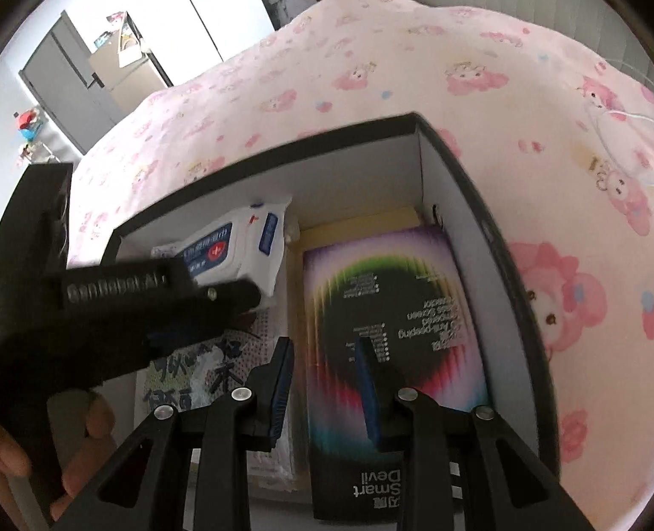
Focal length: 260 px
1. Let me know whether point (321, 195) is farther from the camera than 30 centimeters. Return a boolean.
False
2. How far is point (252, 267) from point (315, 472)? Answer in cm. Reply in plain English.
Somewhere around 12.7 centimeters.
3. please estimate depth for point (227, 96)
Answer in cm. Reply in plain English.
Depth: 51.6 centimeters.
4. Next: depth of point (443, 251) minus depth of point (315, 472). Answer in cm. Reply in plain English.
Point (443, 251) is farther by 4.6 centimeters.
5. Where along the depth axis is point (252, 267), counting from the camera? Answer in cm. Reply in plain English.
15.6 centimeters.
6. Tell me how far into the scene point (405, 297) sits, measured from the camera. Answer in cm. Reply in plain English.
The depth is 15.1 centimeters.
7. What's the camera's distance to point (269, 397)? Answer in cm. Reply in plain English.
Somewhere near 7.8 centimeters.
